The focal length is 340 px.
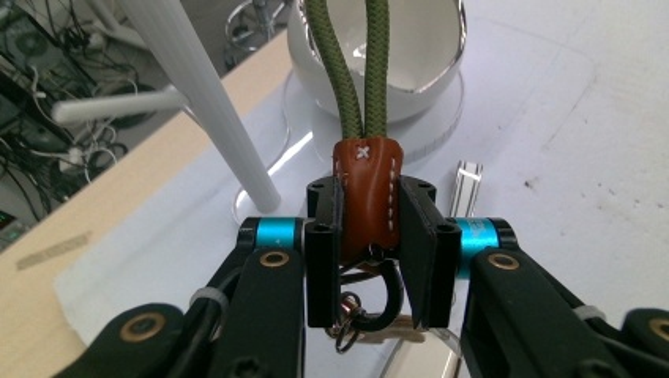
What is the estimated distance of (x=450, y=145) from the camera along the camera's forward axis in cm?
29.0

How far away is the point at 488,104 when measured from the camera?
0.31 metres

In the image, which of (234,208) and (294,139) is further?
(294,139)

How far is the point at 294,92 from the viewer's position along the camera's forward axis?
326 millimetres

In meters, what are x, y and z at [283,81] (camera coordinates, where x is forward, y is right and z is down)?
(0.371, -0.056, -0.117)

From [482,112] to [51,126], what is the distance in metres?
1.43

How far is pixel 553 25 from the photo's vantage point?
0.35 meters

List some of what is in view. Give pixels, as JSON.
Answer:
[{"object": "small ring", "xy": [371, 303]}]

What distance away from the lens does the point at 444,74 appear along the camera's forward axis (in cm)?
23.9

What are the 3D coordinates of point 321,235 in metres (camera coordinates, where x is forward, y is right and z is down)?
(0.074, -0.003, 0.010)

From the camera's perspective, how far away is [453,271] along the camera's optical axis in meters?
0.07

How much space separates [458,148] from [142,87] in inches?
55.40

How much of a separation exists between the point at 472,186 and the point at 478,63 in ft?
0.51

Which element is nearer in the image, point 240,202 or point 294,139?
point 240,202

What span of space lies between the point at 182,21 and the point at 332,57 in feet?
0.24

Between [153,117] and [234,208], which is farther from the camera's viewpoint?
[153,117]

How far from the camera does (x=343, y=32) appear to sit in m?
0.29

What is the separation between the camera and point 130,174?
0.34m
